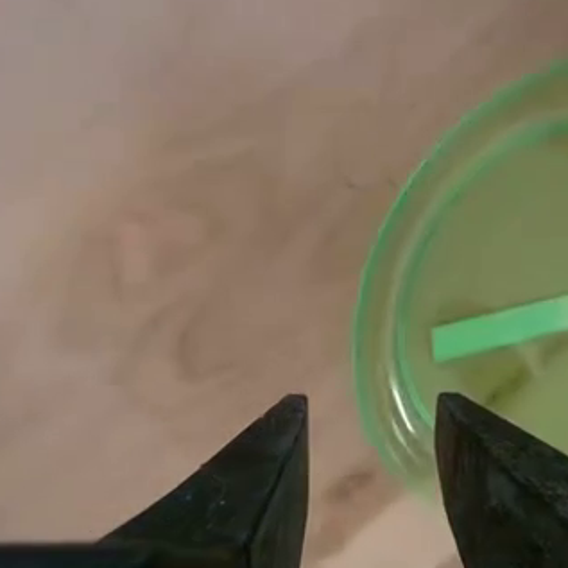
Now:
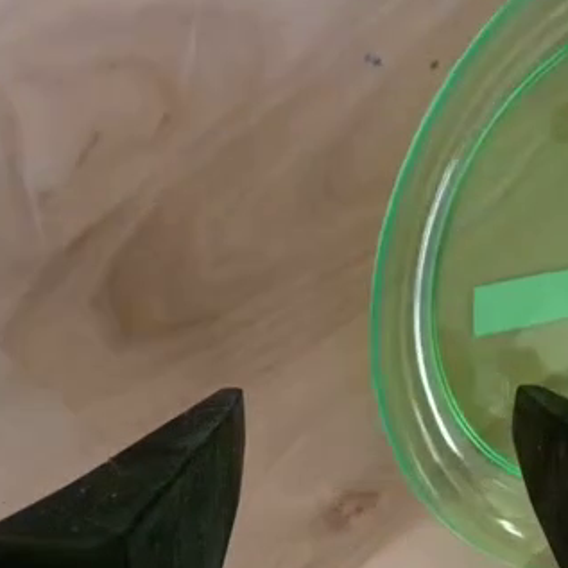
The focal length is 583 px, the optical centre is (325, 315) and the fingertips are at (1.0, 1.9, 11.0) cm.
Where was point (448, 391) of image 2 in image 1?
[418, 401]
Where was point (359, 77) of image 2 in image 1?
[340, 196]
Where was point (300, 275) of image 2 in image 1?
[305, 328]
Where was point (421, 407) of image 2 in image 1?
[395, 416]
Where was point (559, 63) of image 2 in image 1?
[485, 172]
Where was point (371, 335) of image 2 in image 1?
[355, 367]
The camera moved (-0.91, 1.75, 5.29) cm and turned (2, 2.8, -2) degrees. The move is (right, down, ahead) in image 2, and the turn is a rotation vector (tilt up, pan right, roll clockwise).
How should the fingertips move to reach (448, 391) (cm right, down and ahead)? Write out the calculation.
In image 1: (418, 401)
Lens distortion: small
Without the rotation = (418, 401) rotated by (-2, -2.8, 2) degrees = (386, 424)
Disparity in x = 386 - 448 = -62 px
Pixels from centre = 386 - 325 = 61 px
Depth = (focal length * move right - pixels from centre * move ahead) / disparity = (583 * (-0.91) - 61 * 5.29) / (-62) = (-530.53 - 322.69) / (-62) = -853.22 / (-62) = 13.8 cm
Right of the camera = (x - centre x) * depth / focal length = (448 - 325) * 13.8 / 583 = 2.9 cm
Down from the camera = (y - centre y) * depth / focal length = (391 - 315) * 13.8 / 583 = 1.8 cm
From the fingertips = (right, down, depth) - fingertips = (2.9, 1.8, 13.8) - (1.0, 1.9, 11.0) = (1.9, -0.1, 2.8) cm
Between the fingers? no
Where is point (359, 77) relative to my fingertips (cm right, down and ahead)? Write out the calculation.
In image 1: (340, 196)
Lens distortion: small
Without the rotation = (340, 196) rotated by (-2, -2.8, 2) degrees = (315, 217)
Disparity in y = 217 - 77 = 140 px
Pixels from centre = 217 - 315 = -98 px
Depth = (focal length * move down - pixels from centre * move ahead) / disparity = (583 * 1.75 - (-98) * 5.29) / 140 = (1020.25 - (-518.42)) / 140 = 1538.67 / 140 = 11.0 cm
Right of the camera = (x - centre x) * depth / focal length = (359 - 325) * 11.0 / 583 = 0.6 cm
Down from the camera = (y - centre y) * depth / focal length = (77 - 315) * 11.0 / 583 = -4.5 cm
From the fingertips = (right, down, depth) - fingertips = (0.6, -4.5, 11.0) - (1.0, 1.9, 11.0) = (-0.4, -6.4, 0.0) cm
Between the fingers? no
